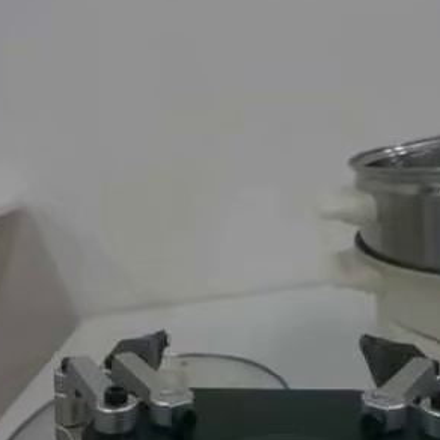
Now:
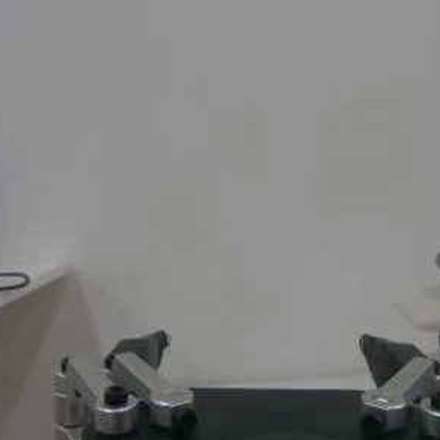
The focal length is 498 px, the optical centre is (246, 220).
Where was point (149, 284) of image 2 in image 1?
[101, 213]
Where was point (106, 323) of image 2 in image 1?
[62, 254]
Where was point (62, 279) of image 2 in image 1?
[14, 214]
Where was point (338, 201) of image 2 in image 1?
[278, 121]
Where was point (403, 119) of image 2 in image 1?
[338, 36]
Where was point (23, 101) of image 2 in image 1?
out of view
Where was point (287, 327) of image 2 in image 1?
[236, 247]
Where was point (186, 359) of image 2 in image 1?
[142, 283]
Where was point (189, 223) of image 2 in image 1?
[134, 152]
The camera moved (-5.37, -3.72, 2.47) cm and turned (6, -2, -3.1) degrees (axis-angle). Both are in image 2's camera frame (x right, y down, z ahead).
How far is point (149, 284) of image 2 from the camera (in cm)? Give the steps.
Match in image 1: (101, 213)
Lens distortion: small
With the camera's turn undone = (101, 213) rotated by (-6, 2, 3.1) degrees = (118, 258)
Disparity in x = 118 − 149 = -31 px
Pixels from centre = 118 − 246 = -128 px
Depth = (focal length × move right − pixels from centre × move ahead) / disparity = (498 × (-5.37) − (-128) × 2.47) / (-31) = (-2674.26 − (-316.16)) / (-31) = -2358.1 / (-31) = 76.1 cm
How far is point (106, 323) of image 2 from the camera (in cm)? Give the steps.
Match in image 1: (62, 254)
Lens distortion: small
With the camera's turn undone = (62, 254) rotated by (-6, 2, 3.1) degrees = (77, 297)
Disparity in x = 77 − 106 = -29 px
Pixels from centre = 77 − 246 = -169 px
Depth = (focal length × move right − pixels from centre × move ahead) / disparity = (498 × (-5.37) − (-169) × 2.47) / (-29) = (-2674.26 − (-417.43)) / (-29) = -2256.83 / (-29) = 77.8 cm
